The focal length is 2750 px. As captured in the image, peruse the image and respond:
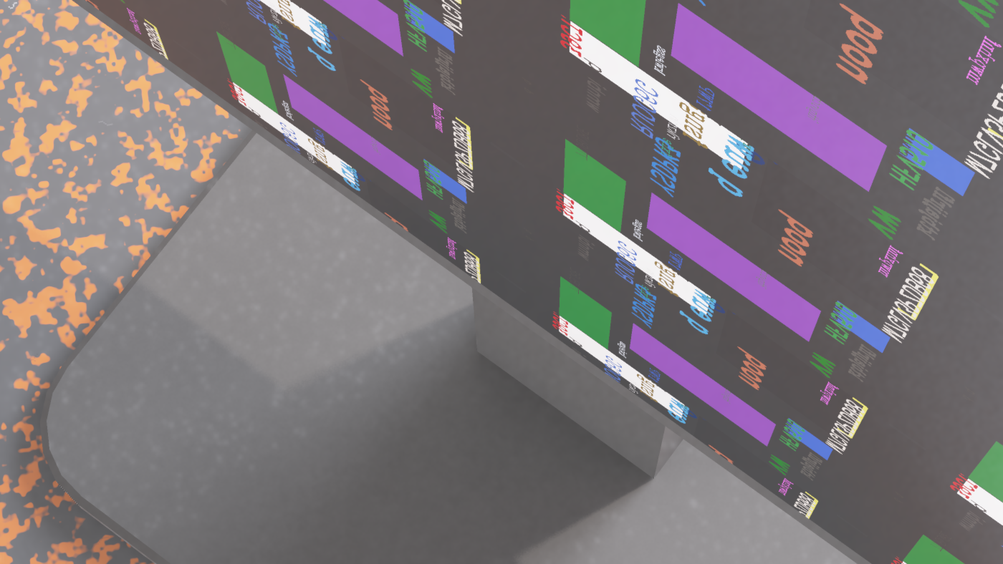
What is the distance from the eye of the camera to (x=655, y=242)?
0.462 m

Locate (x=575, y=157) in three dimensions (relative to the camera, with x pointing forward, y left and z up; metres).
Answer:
(0.450, -0.012, 0.020)

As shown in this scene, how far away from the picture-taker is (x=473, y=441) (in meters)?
0.689

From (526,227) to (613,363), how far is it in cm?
5.8

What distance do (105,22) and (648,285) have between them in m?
0.170

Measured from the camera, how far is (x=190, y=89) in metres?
0.725

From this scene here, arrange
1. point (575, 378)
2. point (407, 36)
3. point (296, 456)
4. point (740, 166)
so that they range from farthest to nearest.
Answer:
point (296, 456), point (575, 378), point (407, 36), point (740, 166)

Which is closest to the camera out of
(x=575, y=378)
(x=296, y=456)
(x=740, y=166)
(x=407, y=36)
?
(x=740, y=166)

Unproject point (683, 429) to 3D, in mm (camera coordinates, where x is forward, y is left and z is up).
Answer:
(571, -38, -31)

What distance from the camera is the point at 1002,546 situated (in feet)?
1.579

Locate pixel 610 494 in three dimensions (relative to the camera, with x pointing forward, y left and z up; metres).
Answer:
(0.685, -0.027, -0.053)

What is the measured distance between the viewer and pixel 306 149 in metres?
0.576

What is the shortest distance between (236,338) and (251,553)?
0.055m

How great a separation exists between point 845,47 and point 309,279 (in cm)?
37.9

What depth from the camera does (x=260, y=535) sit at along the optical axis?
26.89 inches

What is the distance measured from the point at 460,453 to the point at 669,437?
0.202 feet

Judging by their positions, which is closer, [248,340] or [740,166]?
[740,166]

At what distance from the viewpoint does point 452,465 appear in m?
0.687

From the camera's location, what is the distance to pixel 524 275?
0.543 m

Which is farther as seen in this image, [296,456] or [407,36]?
[296,456]

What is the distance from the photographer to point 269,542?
2.239 ft
